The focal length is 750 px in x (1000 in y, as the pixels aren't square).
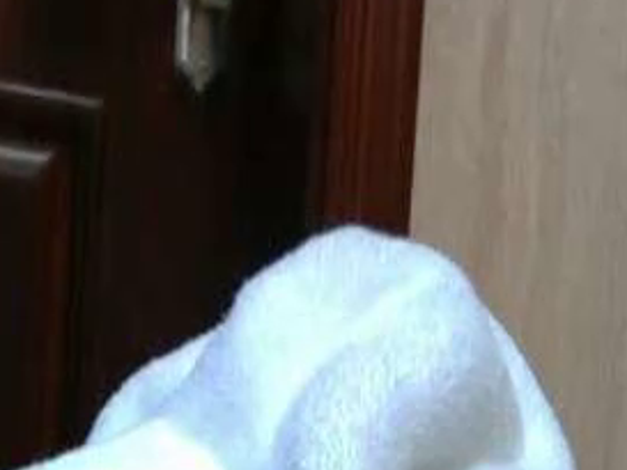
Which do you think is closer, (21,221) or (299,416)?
(299,416)

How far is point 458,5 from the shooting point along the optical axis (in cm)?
58.1

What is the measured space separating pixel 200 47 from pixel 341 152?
0.453 feet

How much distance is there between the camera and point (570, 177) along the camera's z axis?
638 mm

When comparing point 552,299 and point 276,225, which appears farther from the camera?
point 552,299

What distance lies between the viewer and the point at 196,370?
220 mm

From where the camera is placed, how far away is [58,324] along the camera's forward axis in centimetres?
52.9

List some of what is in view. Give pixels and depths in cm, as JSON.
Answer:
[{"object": "cloth", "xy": [338, 411], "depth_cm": 18.8}]

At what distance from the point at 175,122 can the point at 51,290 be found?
0.133 m

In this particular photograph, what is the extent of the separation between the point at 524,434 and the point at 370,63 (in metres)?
0.327

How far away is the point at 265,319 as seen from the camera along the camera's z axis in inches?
8.61

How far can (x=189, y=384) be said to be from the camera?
0.218m

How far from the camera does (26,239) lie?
52.0 cm

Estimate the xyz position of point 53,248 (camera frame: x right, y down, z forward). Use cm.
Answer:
(-18.8, 0.8, 52.9)

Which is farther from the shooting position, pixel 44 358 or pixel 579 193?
pixel 579 193

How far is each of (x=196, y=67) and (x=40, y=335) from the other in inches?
7.49

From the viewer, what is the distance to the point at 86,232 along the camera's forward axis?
0.539 meters

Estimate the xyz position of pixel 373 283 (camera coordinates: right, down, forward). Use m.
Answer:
(0.017, 0.011, 0.224)
